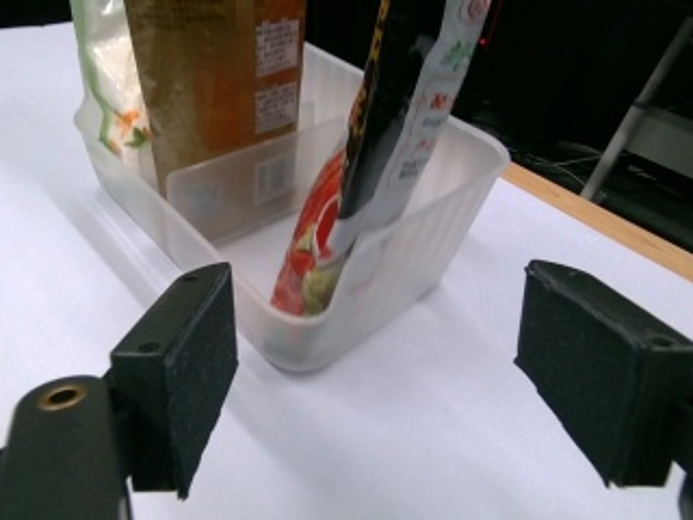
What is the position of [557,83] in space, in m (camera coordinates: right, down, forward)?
(0.663, -0.556, 1.486)

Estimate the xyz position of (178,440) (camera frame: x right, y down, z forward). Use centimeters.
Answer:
(-2.4, 2.6, 6.8)

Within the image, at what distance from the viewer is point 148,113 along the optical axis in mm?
234

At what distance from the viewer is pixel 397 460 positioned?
0.21m

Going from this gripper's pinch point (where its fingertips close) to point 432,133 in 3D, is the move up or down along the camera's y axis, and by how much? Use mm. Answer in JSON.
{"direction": "up", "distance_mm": 47}

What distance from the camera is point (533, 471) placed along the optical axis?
0.696ft

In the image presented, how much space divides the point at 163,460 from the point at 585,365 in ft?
0.23

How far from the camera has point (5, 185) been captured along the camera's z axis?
0.991 ft

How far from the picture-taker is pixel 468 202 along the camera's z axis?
0.23m

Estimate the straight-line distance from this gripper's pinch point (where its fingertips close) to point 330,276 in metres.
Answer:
0.07

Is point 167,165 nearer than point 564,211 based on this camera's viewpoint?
Yes

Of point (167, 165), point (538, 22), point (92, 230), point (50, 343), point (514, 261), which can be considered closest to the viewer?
point (50, 343)

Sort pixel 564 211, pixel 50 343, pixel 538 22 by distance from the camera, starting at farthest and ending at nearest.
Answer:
pixel 538 22 > pixel 564 211 > pixel 50 343

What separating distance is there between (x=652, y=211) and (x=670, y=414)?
1948mm

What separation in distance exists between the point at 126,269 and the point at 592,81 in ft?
6.66

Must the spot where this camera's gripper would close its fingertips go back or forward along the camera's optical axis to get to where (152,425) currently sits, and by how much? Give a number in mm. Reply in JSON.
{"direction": "back", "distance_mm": 47}

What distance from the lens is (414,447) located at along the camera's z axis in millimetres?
212

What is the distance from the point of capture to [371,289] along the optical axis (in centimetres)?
20.4

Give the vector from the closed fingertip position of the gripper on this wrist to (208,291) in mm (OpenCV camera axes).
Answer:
(-31, -1, -28)

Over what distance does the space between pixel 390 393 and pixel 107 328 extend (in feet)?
0.48

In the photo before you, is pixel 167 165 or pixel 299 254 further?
pixel 167 165

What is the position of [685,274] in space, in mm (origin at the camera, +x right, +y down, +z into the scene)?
(265, 11, 371)

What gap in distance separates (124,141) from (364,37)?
57.08 inches

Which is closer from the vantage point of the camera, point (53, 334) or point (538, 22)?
point (53, 334)

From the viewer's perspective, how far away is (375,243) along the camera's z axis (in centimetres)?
17.5

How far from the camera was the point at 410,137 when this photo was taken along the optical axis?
0.479 feet

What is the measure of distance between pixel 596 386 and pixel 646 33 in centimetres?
207.0
